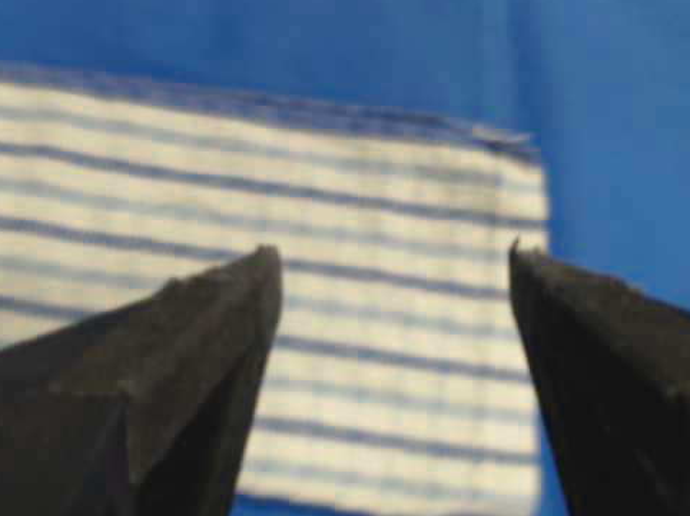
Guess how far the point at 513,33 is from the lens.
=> The depth is 35 cm.
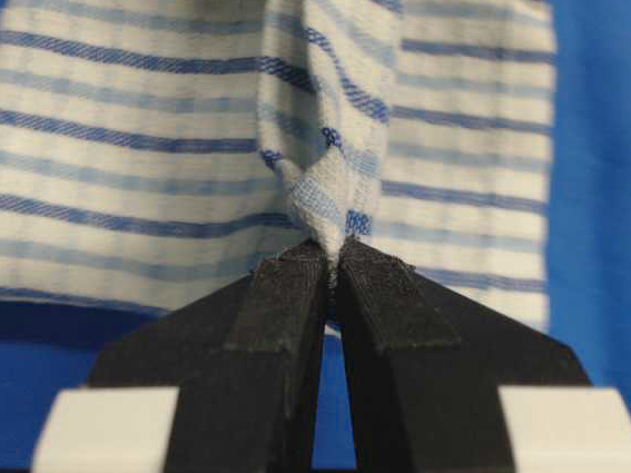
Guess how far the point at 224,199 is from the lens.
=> The depth is 22 cm.
